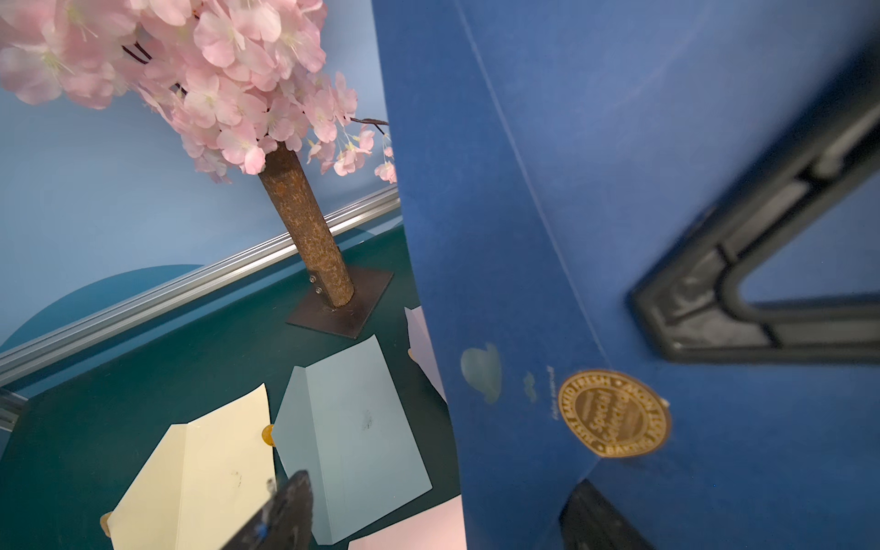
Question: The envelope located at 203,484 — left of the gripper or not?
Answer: Yep.

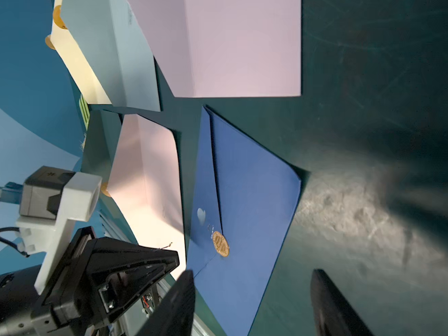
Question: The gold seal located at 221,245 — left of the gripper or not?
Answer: Yep.

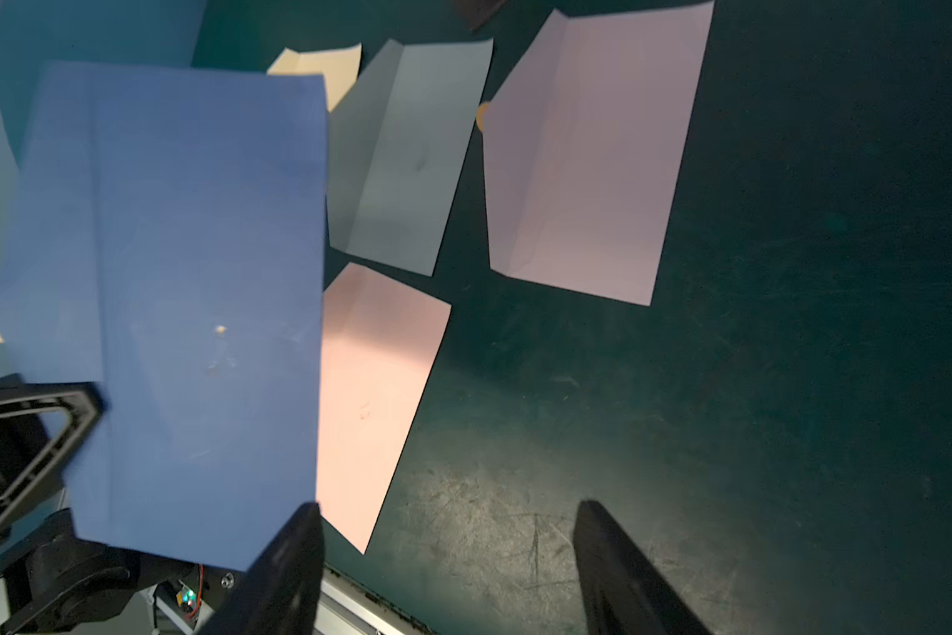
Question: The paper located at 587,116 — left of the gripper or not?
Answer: Nope.

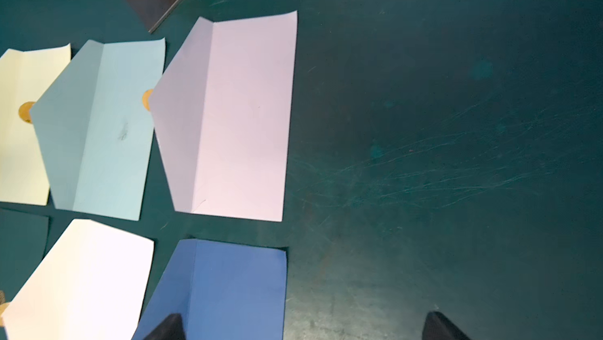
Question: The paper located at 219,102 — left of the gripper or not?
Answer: Yep.

